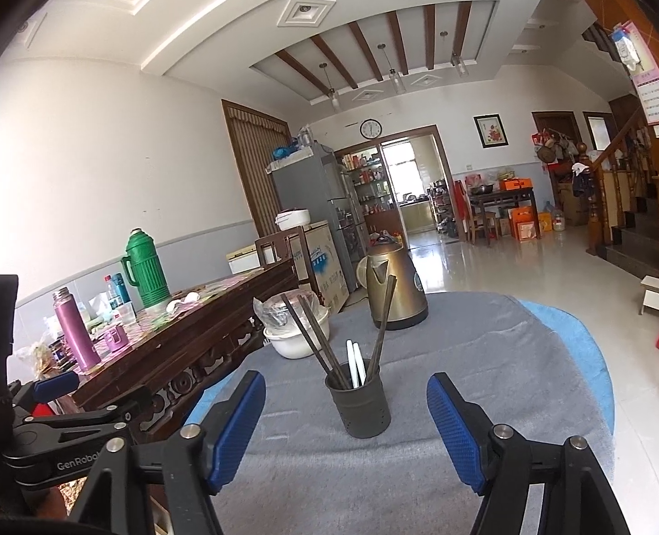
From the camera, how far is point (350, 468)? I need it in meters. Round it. 0.29
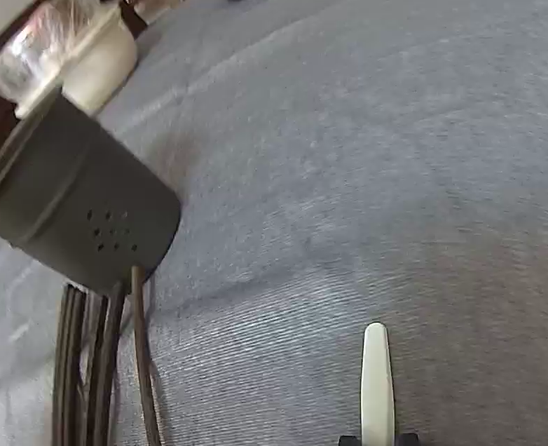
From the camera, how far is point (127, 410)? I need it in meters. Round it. 0.18
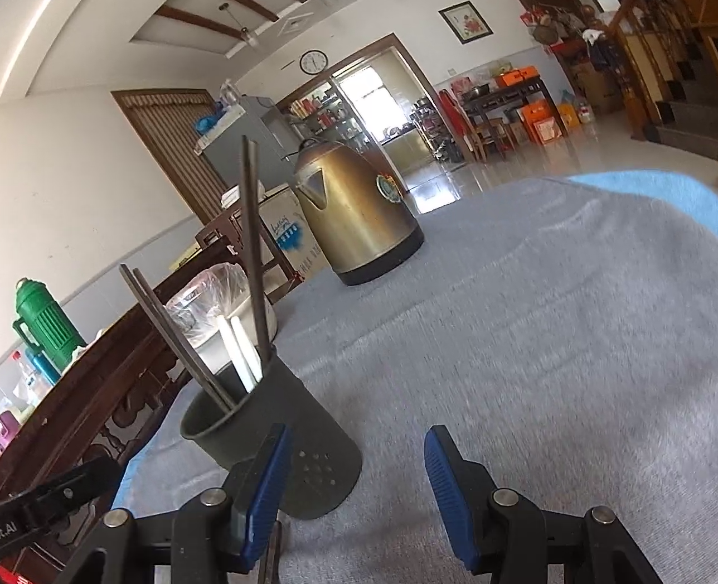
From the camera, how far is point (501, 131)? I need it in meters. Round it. 3.35
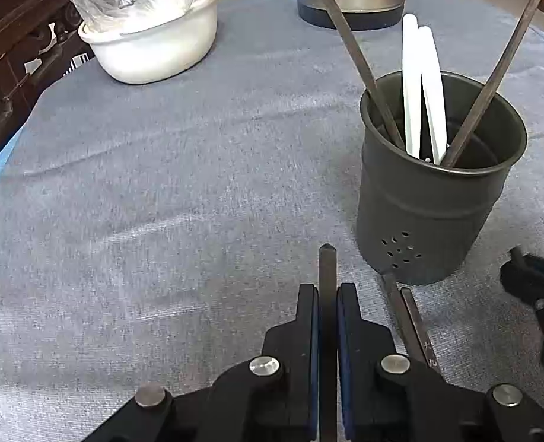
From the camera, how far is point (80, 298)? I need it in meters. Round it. 0.23
